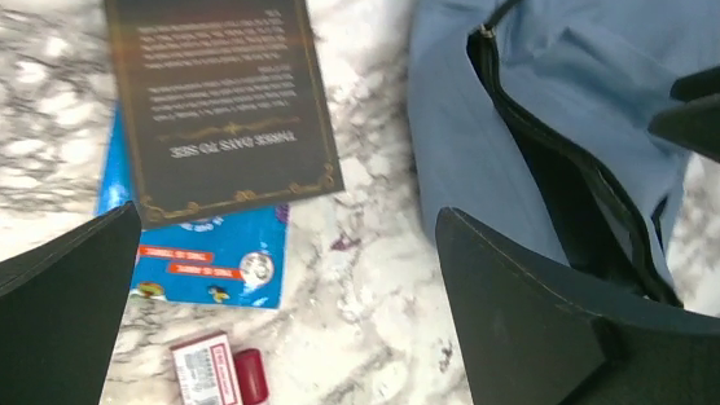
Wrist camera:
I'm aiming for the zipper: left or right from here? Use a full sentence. Horizontally, the zipper is offset from the gripper to the right.
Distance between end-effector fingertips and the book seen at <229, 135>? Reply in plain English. Distance from the fingertips to the book seen at <229, 135>: 211 mm.
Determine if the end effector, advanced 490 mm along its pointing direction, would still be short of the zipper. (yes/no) No.
